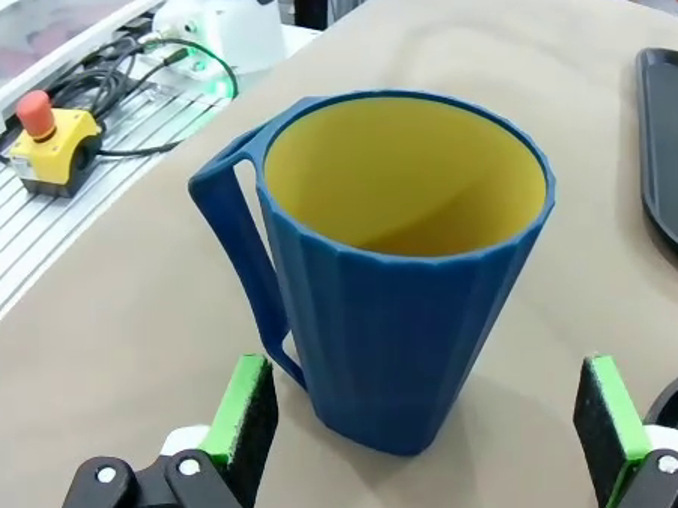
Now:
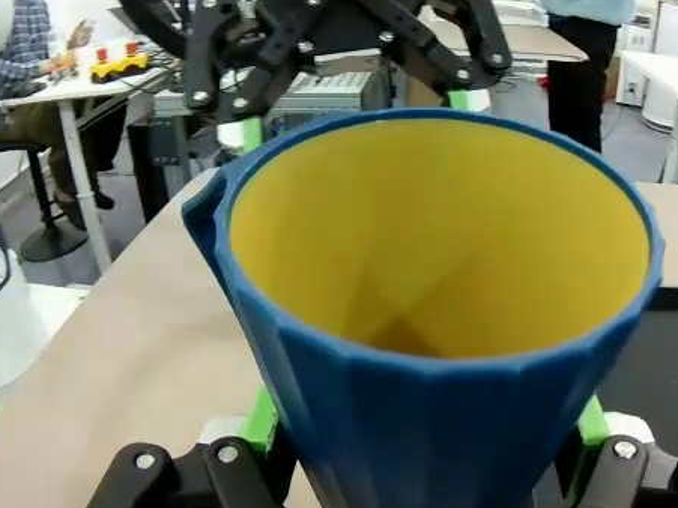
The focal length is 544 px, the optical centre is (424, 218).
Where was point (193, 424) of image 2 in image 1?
[457, 53]
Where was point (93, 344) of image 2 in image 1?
[381, 18]
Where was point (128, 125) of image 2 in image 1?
out of view
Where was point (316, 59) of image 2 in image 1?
out of view
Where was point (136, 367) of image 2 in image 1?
[414, 29]
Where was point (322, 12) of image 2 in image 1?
out of view
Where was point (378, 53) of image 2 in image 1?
out of view
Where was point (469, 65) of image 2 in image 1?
out of view
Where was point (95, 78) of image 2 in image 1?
out of view
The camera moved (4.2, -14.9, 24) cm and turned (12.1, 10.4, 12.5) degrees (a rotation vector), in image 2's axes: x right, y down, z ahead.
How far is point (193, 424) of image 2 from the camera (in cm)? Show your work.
In image 1: (457, 53)
Lens distortion: too large to triangulate
Depth ≈ 25.6 cm
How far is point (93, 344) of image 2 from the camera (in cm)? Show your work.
In image 1: (381, 18)
Lens distortion: too large to triangulate
Depth ≈ 30.2 cm
